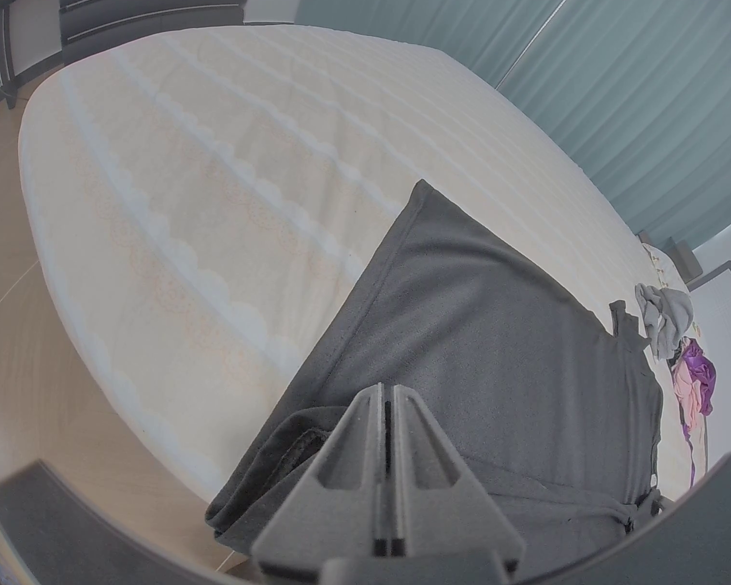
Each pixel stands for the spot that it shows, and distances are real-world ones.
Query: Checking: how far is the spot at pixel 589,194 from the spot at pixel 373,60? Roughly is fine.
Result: Straight line: 84 centimetres.
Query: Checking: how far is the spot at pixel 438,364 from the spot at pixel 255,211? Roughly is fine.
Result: Straight line: 16 centimetres.
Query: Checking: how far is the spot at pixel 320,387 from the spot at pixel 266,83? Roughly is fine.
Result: Straight line: 32 centimetres.
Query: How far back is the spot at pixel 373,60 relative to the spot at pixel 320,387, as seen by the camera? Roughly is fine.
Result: 25 centimetres farther.
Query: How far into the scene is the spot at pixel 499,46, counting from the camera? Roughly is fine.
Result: 84 centimetres from the camera.
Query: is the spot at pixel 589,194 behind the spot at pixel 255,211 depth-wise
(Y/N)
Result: Y
